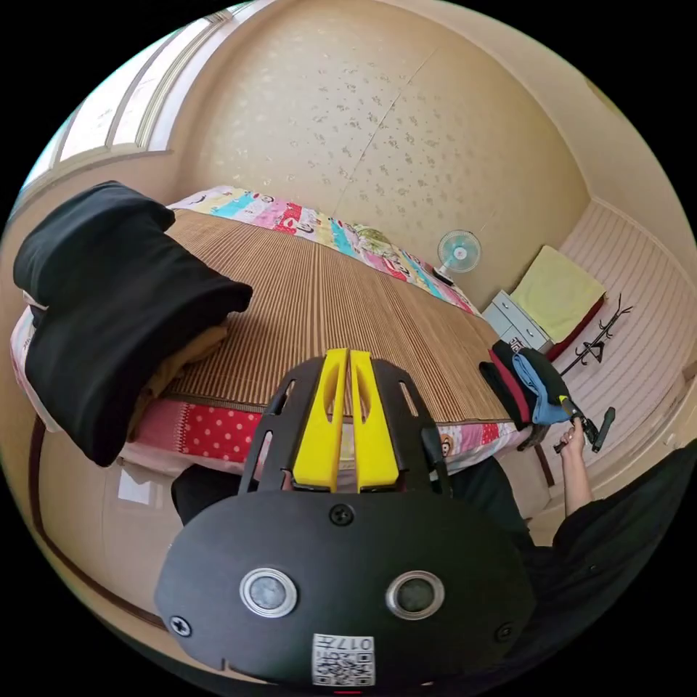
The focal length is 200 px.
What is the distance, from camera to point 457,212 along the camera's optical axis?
157.9 centimetres

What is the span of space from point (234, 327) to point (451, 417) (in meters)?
0.624

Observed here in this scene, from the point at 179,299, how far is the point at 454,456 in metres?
0.732

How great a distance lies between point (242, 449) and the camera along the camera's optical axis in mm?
289

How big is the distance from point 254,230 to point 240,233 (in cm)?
9.4

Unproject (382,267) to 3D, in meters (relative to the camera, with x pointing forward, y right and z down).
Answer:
(1.219, 0.198, -0.554)

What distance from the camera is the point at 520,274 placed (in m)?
2.088

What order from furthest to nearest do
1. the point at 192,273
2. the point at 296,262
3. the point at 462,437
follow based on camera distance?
the point at 296,262, the point at 462,437, the point at 192,273

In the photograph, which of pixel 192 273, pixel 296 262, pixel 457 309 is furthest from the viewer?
pixel 457 309

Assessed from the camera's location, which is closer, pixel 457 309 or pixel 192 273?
pixel 192 273

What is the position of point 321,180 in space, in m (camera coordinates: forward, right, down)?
(1.356, -0.253, -1.488)

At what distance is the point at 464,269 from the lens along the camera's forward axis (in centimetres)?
166.1

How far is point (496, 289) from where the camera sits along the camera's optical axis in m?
2.261

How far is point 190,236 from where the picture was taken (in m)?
0.592

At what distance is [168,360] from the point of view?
0.245 meters

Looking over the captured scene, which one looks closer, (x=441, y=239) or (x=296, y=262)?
(x=296, y=262)

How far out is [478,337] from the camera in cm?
115.0

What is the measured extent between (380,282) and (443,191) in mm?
1427

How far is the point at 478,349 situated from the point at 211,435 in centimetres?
120.4

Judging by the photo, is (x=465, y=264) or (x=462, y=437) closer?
(x=462, y=437)

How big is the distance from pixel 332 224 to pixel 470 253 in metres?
1.251

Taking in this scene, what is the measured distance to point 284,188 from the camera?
136.6cm

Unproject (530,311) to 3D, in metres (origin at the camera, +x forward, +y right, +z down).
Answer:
(1.941, 2.254, -0.552)
